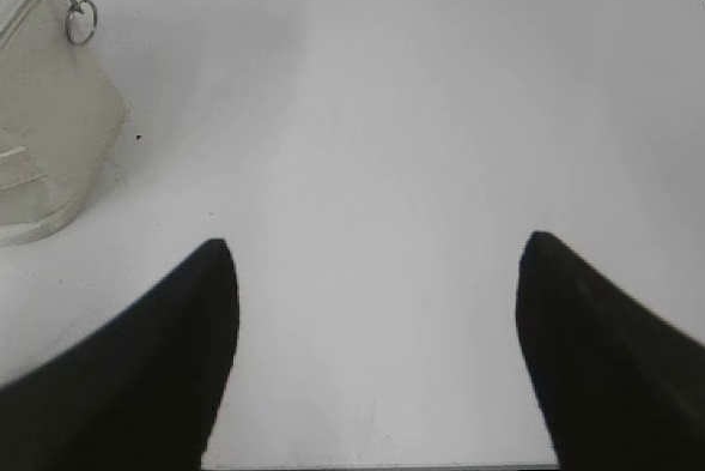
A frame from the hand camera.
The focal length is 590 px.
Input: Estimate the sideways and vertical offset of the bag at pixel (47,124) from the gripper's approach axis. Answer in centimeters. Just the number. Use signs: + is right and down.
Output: -18.3, 4.5
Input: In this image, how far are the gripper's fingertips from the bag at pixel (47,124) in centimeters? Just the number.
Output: 28.8
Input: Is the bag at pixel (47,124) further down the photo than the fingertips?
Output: no
